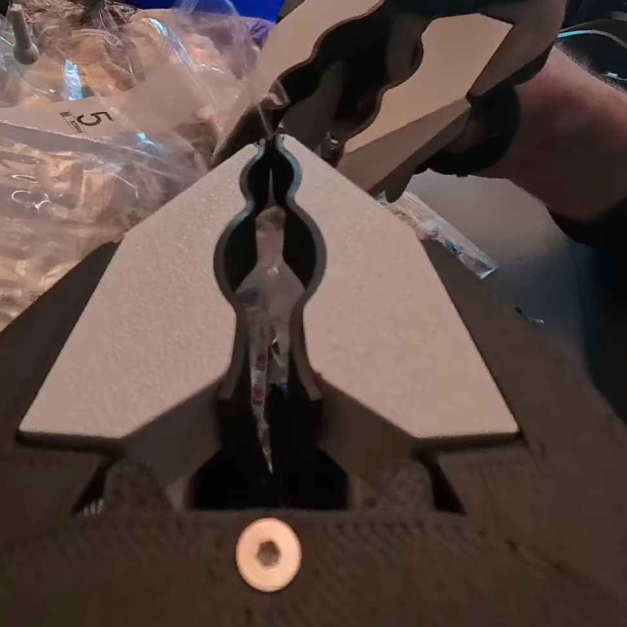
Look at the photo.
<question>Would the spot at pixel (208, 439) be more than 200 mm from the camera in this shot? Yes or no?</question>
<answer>no</answer>
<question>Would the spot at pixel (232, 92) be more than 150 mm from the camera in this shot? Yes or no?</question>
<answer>yes</answer>
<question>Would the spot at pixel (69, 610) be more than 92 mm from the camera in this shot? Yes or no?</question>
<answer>no</answer>
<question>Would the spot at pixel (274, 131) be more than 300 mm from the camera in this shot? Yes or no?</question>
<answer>no</answer>
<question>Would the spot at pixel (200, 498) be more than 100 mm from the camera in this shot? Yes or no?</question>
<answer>yes</answer>
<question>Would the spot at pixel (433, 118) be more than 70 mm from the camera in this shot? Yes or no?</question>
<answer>yes</answer>
